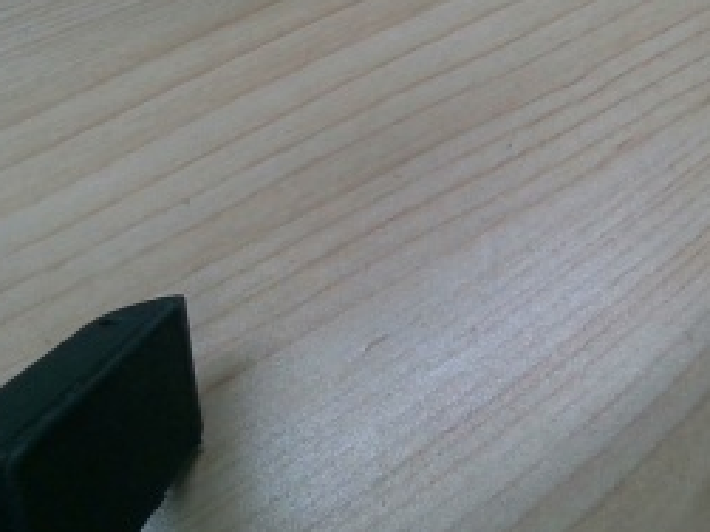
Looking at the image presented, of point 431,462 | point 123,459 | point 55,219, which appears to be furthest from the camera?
point 55,219

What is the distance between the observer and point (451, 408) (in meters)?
0.12

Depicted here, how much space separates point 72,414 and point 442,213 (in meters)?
0.09

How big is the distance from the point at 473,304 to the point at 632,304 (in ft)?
0.11

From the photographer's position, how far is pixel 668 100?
5.70 inches

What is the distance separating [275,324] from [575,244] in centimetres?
6.6

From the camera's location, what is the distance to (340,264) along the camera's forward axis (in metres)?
0.13

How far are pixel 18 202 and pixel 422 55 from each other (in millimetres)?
102

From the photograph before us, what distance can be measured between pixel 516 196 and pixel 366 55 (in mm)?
56

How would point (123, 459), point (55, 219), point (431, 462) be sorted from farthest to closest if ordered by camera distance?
point (55, 219) → point (431, 462) → point (123, 459)

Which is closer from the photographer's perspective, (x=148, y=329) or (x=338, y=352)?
(x=148, y=329)

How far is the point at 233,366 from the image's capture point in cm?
12.5

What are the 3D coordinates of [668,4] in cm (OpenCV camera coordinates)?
(8.5, -7.1, 15.9)

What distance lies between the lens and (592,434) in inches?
4.34

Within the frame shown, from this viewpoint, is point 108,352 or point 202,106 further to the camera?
point 202,106

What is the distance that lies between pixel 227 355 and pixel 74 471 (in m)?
0.06

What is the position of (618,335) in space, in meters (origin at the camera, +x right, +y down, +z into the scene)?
(0.053, 0.014, 0.119)

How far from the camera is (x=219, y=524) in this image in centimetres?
11.1

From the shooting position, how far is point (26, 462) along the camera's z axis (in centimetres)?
6.1

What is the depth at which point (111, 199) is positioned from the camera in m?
0.15

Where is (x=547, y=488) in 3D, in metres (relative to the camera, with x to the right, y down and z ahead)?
(0.035, 0.040, 0.107)

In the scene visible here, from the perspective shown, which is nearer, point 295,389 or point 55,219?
point 295,389

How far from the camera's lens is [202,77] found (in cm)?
16.2
